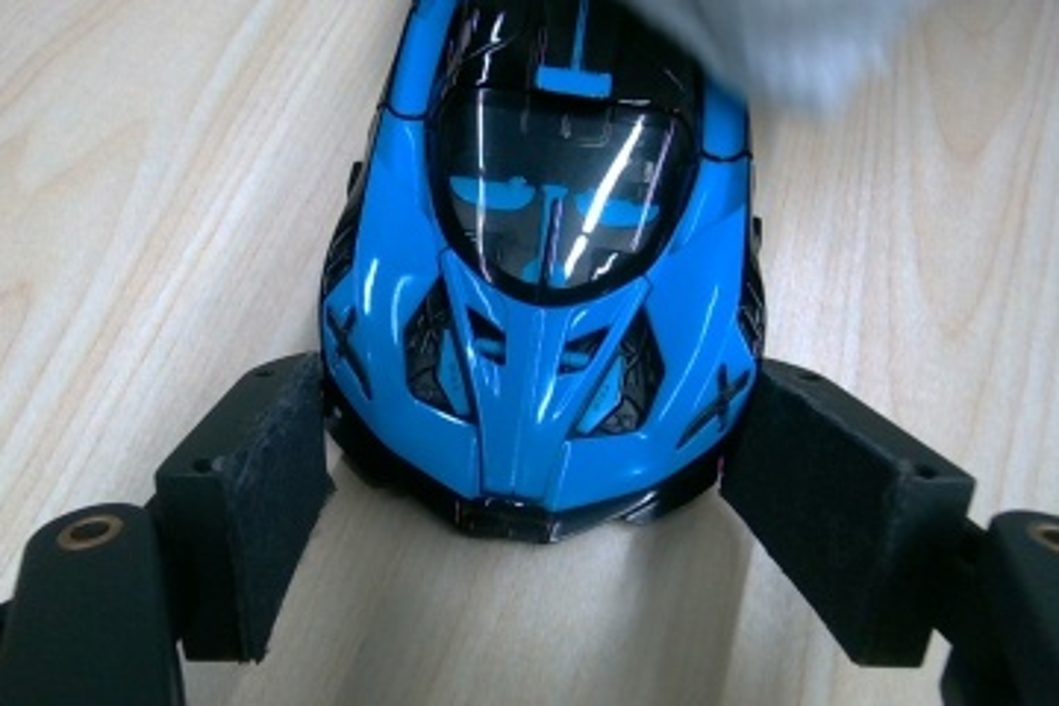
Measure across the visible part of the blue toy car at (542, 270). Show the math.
True span: about 5.8 cm
Edges: (325, 270), (757, 270)
Apparent span = 757 - 325 = 432 px
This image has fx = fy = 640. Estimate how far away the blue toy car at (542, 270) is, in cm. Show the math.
Depth = focal length * true span / apparent span = 640 * 5.8 / 432 = 8.6 cm
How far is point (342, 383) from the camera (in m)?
0.09
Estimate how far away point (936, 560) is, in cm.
6.4
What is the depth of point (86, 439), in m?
0.11
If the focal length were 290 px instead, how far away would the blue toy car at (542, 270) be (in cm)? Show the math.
Depth = focal length * true span / apparent span = 290 * 5.8 / 432 = 3.9 cm
